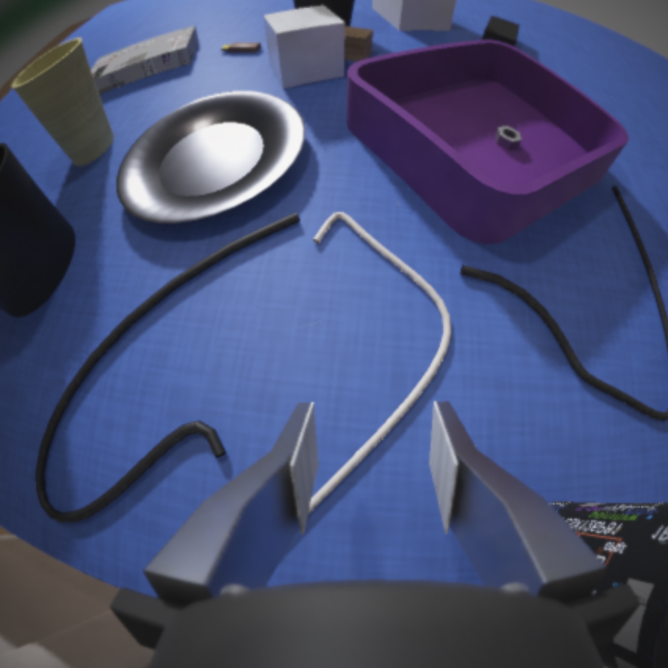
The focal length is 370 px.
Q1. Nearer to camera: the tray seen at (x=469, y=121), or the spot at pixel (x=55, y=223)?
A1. the spot at pixel (x=55, y=223)

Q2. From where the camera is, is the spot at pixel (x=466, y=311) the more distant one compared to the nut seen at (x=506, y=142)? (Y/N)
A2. N

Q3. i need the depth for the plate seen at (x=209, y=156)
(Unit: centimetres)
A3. 25.4 cm

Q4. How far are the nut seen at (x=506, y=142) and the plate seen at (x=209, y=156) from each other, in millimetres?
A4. 236 mm

